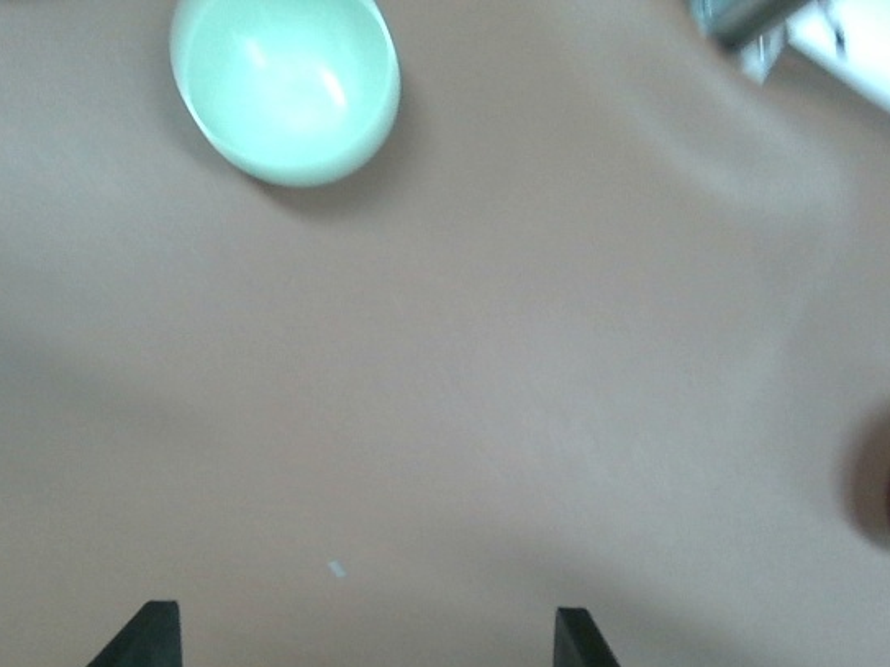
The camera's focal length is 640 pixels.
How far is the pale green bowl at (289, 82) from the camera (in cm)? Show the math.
True span ≈ 13.4 cm
Edges: (181, 93), (399, 93)
Span in the image = 399 − 181 = 218 px
Distance from the camera = focal length × true span / span in the image = 640 × 13.4 / 218 = 39.3 cm
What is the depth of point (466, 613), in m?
0.491
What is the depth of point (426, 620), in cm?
48.7
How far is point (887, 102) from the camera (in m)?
0.502
